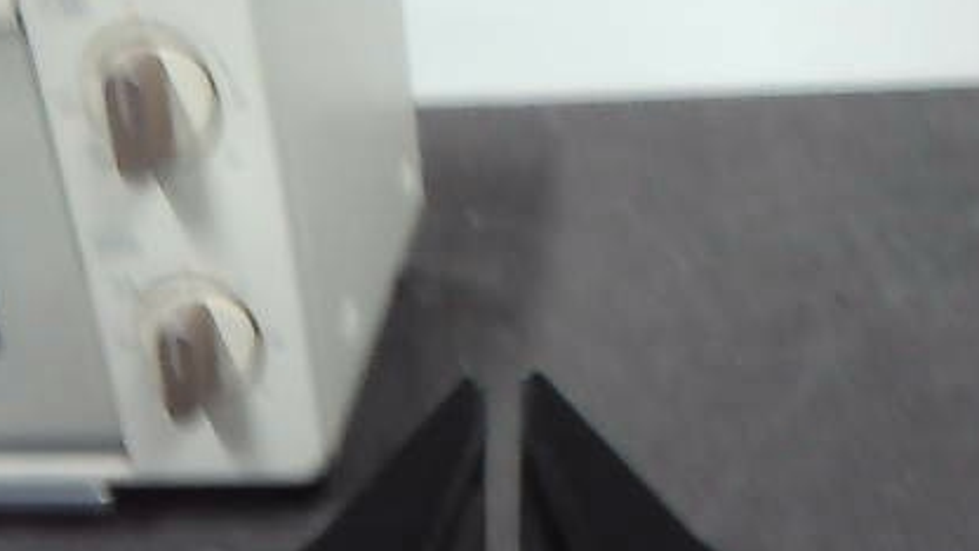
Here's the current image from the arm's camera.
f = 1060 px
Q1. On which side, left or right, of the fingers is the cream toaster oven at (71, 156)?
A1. left

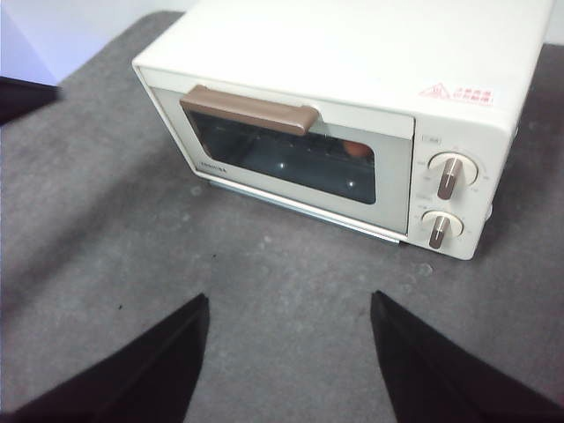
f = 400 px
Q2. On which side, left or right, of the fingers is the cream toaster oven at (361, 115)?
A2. right

